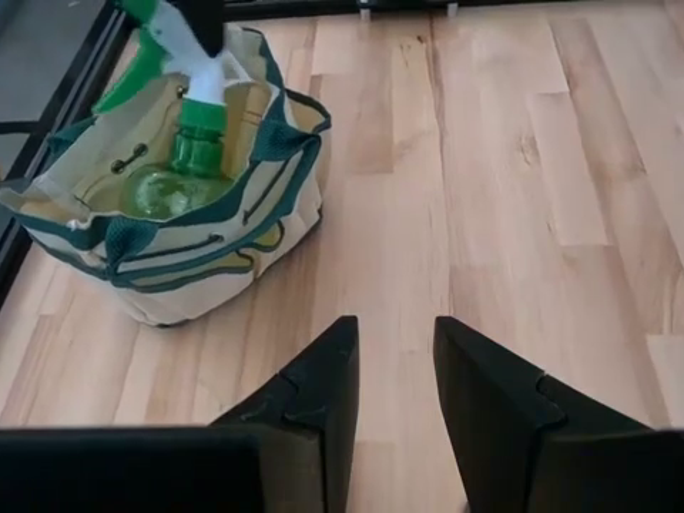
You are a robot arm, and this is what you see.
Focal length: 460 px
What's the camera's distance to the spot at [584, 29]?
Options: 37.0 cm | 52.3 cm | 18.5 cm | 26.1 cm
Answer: 52.3 cm
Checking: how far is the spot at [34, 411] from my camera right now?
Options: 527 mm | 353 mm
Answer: 353 mm
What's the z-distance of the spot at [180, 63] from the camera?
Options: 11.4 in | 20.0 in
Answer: 11.4 in
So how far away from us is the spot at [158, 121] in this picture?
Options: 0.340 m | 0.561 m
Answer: 0.340 m
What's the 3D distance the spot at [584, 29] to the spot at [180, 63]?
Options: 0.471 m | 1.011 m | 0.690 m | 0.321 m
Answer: 0.471 m
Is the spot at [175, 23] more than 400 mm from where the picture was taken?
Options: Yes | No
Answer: No
